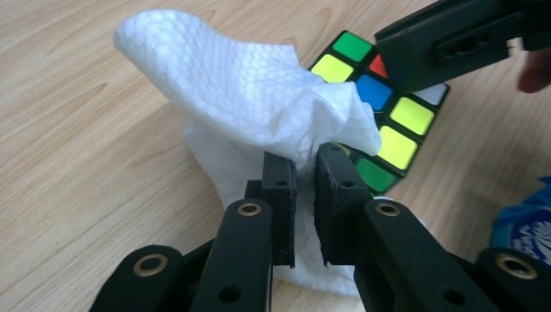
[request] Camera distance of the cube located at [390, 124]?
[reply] 111 mm
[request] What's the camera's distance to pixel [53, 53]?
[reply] 182 mm
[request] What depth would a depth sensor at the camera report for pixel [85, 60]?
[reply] 182 mm
